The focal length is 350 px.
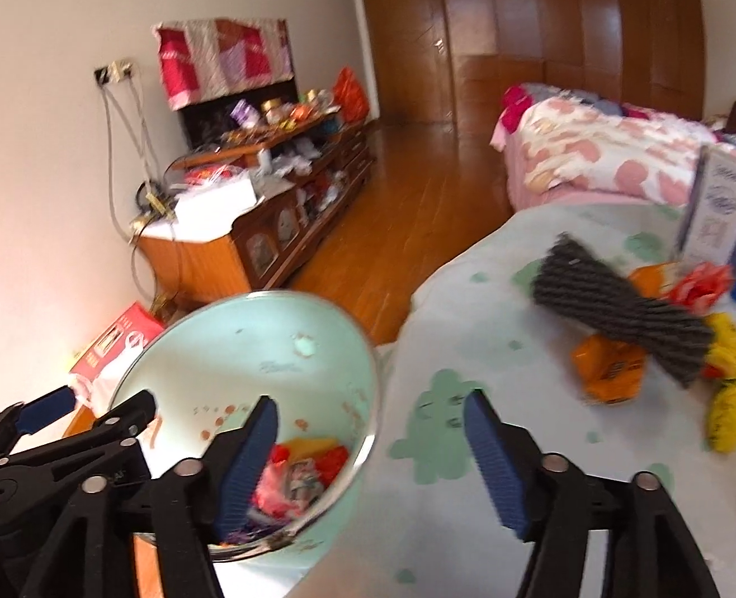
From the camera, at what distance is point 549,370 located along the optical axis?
17.9 cm

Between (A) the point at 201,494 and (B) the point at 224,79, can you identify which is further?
(B) the point at 224,79

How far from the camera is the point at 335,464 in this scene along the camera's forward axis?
35.0cm

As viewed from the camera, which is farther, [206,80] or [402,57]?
[402,57]

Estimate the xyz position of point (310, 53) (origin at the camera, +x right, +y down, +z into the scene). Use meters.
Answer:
(-0.442, -1.913, 2.171)

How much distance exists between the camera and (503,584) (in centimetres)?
9.6

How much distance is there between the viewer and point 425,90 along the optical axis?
327.2cm

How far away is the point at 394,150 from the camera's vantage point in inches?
105.86

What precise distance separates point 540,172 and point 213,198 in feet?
2.987

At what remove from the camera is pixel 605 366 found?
165mm

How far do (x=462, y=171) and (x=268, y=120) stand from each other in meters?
1.380

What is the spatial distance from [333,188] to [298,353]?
1478 mm

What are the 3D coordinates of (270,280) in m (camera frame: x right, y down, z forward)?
(-0.348, -0.066, 1.201)

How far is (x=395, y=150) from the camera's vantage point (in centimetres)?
268.9

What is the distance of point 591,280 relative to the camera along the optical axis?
172 millimetres

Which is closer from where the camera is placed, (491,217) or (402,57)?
(491,217)

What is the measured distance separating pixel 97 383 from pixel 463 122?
344.2 centimetres
